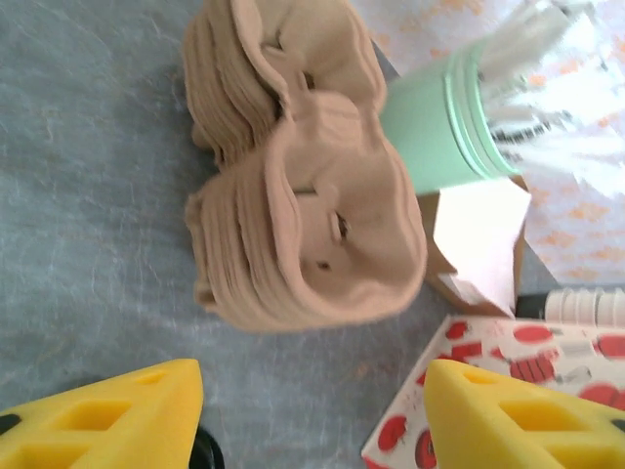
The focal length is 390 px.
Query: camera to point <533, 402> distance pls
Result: 7.0 centimeters.
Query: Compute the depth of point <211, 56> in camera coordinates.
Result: 21.2 centimeters.
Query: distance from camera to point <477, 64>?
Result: 24.8 centimeters.
